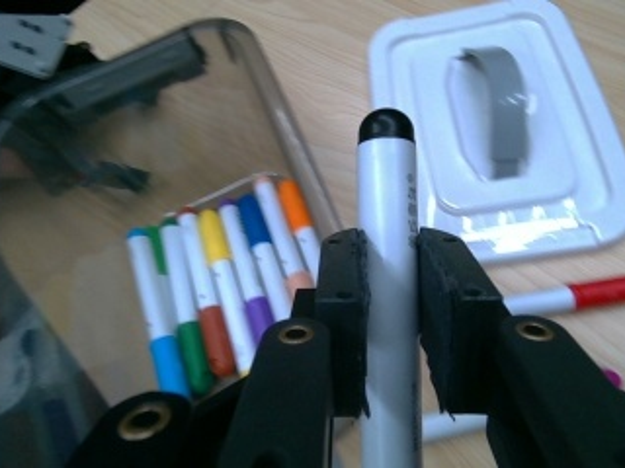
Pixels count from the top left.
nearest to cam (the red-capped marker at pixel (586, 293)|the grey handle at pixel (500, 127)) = red-capped marker
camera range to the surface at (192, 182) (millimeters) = 373
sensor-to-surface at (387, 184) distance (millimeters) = 95
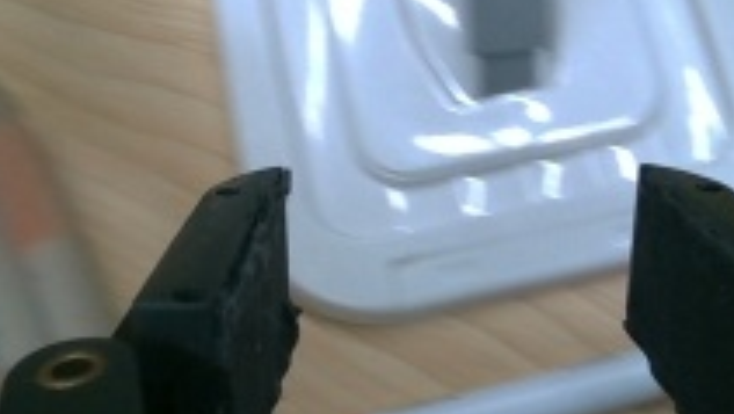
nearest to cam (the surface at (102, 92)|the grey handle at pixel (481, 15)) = grey handle at pixel (481, 15)
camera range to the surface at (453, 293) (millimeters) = 221
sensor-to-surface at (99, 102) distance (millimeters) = 258
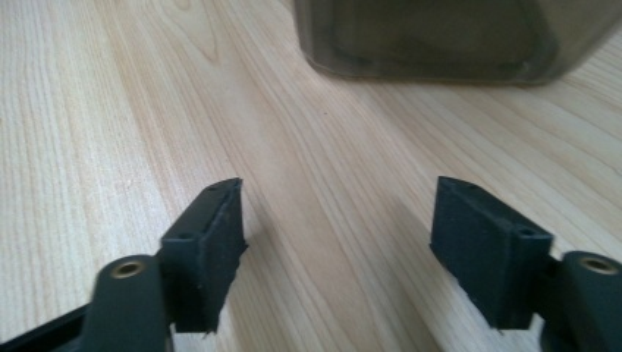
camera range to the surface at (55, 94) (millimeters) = 138
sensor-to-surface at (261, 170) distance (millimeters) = 117
